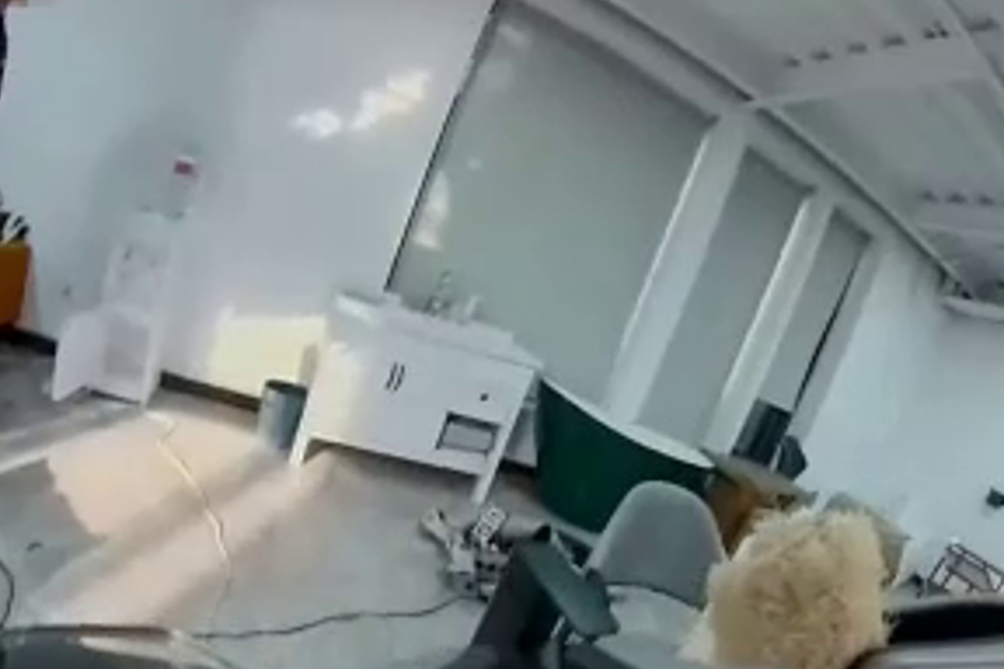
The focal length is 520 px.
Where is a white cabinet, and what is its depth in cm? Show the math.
Pixel: (416, 388)
Edge pixels: (315, 370), (518, 421)
Apparent span = sqrt((518 - 315)^2 + (421 - 370)^2) = 209 px
Real span ≈ 94.0 cm
Distance = focal length * real span / apparent span = 520 * 94.0 / 209 = 233.9 cm
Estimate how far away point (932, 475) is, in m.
3.537
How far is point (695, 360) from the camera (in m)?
3.335
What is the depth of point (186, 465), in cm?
183.6
